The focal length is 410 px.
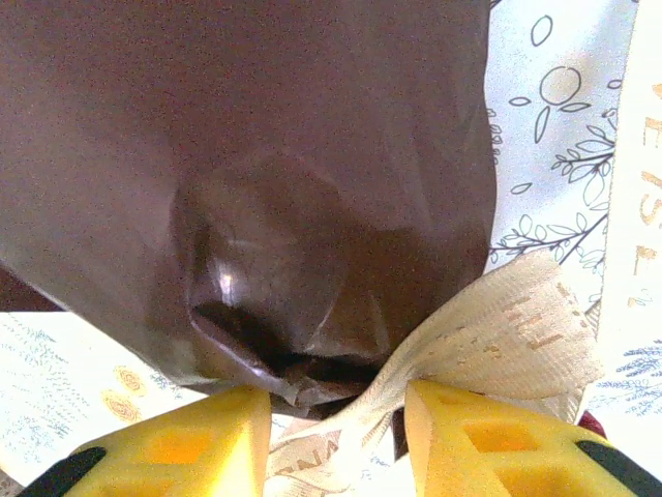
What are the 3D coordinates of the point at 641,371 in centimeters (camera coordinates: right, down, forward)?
(9.8, 3.9, 12.7)

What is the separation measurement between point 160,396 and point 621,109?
27.0cm

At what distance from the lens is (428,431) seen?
74 millimetres

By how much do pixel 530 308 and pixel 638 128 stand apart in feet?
0.20

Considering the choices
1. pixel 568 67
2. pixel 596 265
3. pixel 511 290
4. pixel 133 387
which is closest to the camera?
pixel 511 290

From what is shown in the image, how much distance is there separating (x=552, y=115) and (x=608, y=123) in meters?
0.01

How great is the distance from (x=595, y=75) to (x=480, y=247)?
0.05 meters

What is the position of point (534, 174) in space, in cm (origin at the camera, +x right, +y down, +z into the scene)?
(5.6, -2.0, 11.1)

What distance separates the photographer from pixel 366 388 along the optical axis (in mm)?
89

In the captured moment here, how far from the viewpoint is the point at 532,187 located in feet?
0.37

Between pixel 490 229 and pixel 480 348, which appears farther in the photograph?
pixel 490 229

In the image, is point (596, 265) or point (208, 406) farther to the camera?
point (596, 265)

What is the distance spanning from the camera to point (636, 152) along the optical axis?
0.10 metres

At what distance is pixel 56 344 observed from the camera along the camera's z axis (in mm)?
273

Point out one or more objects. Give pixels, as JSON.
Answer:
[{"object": "maroon paper", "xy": [258, 155]}]

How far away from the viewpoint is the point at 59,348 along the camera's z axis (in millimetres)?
275

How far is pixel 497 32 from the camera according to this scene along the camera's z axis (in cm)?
9.9

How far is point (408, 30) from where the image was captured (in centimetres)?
9.2
